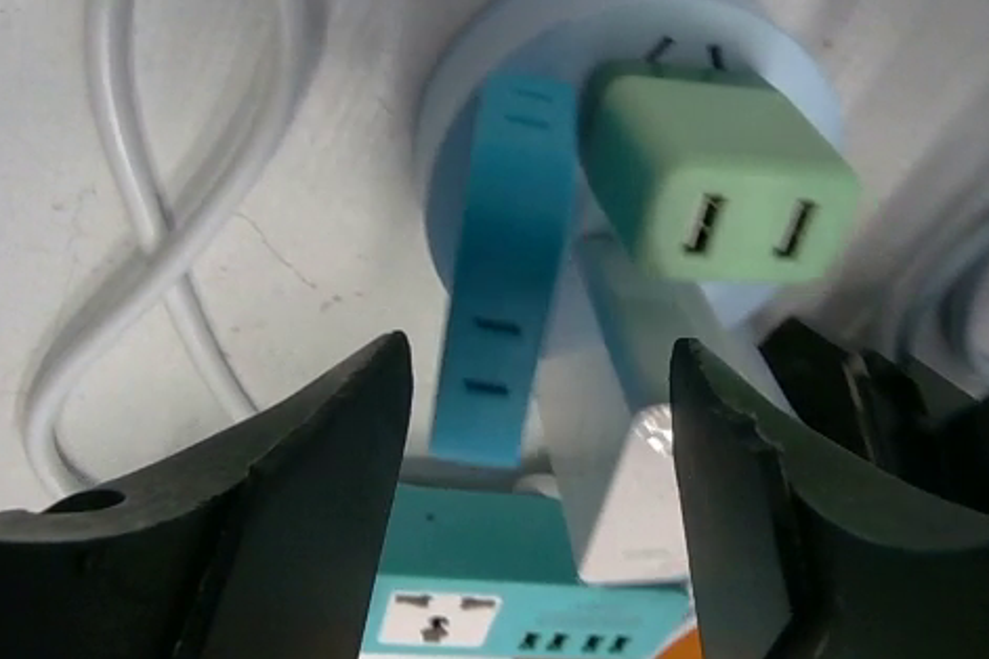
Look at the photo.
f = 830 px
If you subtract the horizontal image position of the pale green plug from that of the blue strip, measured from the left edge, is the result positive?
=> no
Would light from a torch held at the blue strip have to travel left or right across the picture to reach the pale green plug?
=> right
